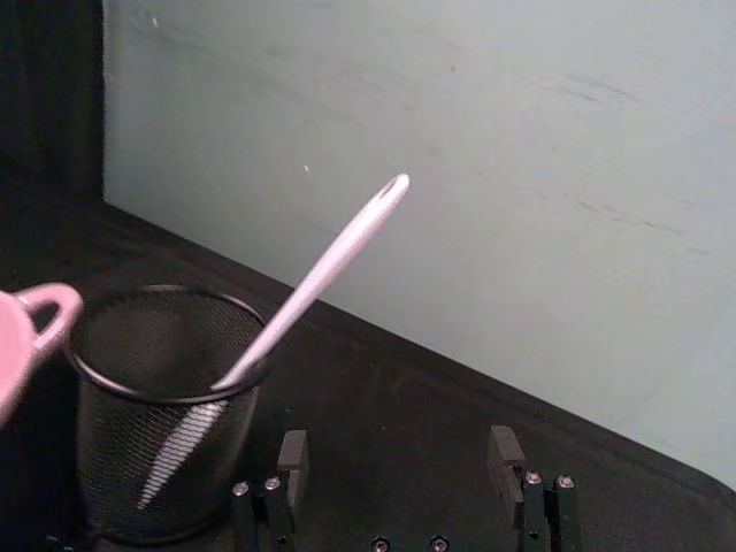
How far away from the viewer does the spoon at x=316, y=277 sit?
The camera is 0.206 meters from the spoon at x=316, y=277.
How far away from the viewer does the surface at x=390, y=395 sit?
The camera is 0.368 meters from the surface at x=390, y=395.
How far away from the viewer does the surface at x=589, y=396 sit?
The camera is 0.739 meters from the surface at x=589, y=396.
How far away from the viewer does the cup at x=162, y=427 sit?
The camera is 0.188 meters from the cup at x=162, y=427.
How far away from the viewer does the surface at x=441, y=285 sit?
The camera is 0.751 meters from the surface at x=441, y=285.
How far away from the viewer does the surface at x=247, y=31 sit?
The camera is 0.708 meters from the surface at x=247, y=31.
